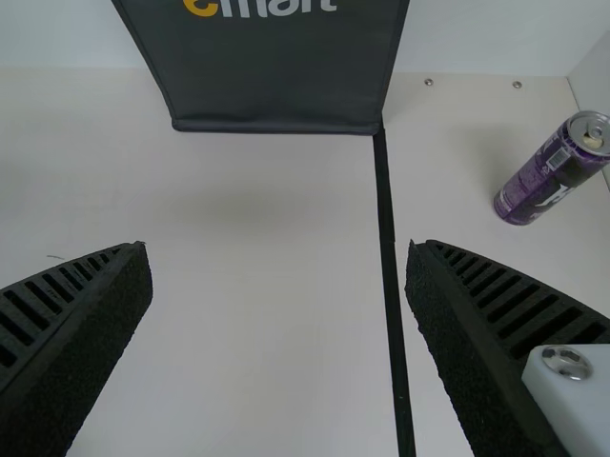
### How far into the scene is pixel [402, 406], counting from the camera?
39.1 centimetres or so.

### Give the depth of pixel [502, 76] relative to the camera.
It's 59.8 centimetres away.

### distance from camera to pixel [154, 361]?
40.6 centimetres, roughly.

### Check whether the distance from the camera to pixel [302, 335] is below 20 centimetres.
Nope.

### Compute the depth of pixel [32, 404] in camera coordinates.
It's 6.2 centimetres away.

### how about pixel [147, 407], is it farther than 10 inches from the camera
Yep.

